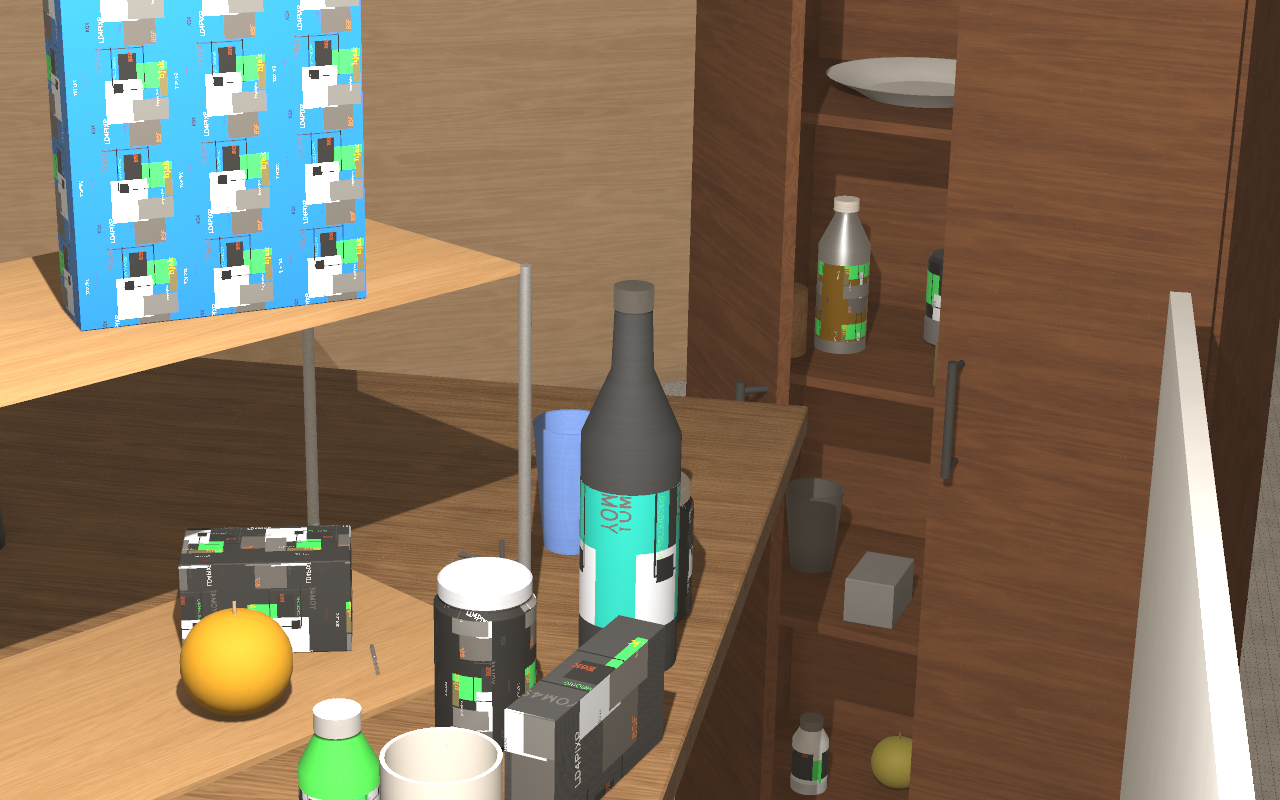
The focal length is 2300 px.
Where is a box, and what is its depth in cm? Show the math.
Location: (273, 580)
Edges: (180, 592), (351, 588)
Apparent size = sqrt((351 - 180)^2 + (592 - 588)^2) = 171 px
Physical size: about 12.9 cm
Distance from the camera = focal length * physical size / apparent size = 2300 * 12.9 / 171 = 173.5 cm
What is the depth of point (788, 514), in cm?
287.4
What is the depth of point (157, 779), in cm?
157.8
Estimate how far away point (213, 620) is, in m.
1.651
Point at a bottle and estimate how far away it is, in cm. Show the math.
Location: (338, 756)
Edges: (306, 749), (371, 749)
Apparent size = 371 - 306 = 65 px
Physical size: about 4.0 cm
Distance from the camera = focal length * physical size / apparent size = 2300 * 4.0 / 65 = 141.5 cm
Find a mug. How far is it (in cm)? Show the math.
Location: (441, 765)
Edges: (379, 762), (501, 762)
Apparent size = 501 - 379 = 122 px
Physical size: about 7.8 cm
Distance from the camera = focal length * physical size / apparent size = 2300 * 7.8 / 122 = 147.0 cm
